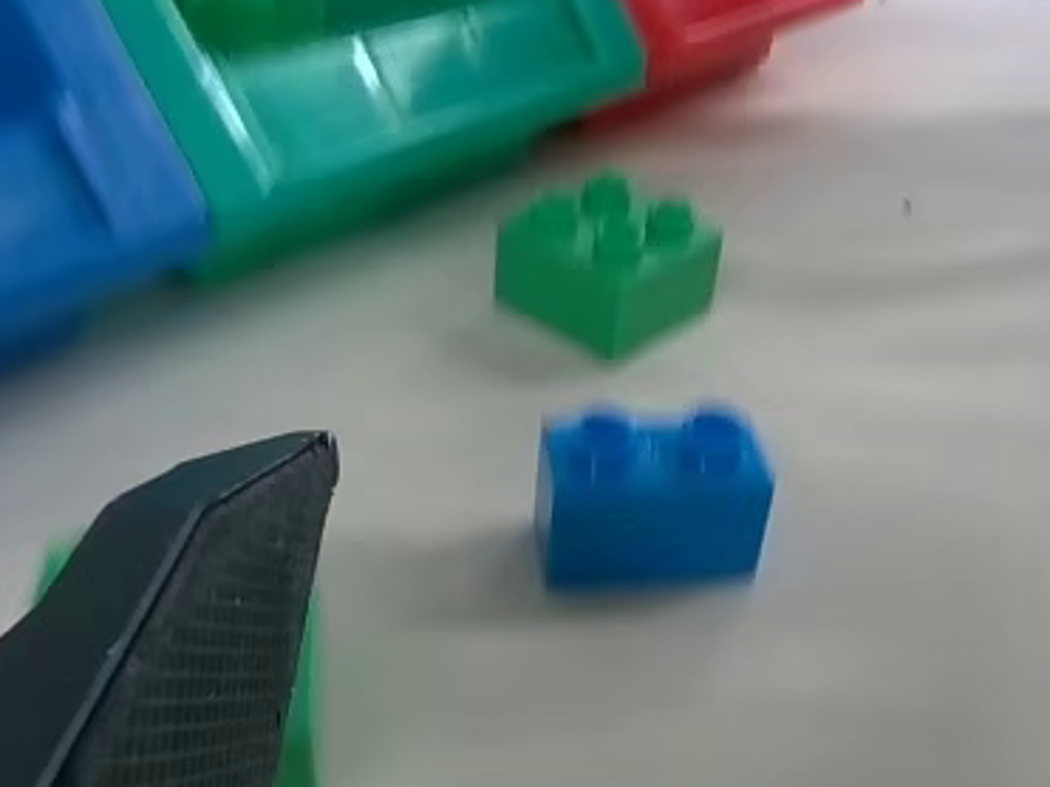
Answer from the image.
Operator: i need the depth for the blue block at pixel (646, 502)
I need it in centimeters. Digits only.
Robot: 15.4
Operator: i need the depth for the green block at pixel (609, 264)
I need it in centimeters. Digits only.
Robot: 20.5
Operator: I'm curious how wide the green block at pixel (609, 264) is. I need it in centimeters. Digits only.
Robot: 4.1
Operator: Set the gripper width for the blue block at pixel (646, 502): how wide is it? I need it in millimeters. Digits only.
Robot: 32
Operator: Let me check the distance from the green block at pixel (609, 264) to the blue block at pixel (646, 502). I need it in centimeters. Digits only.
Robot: 6.5
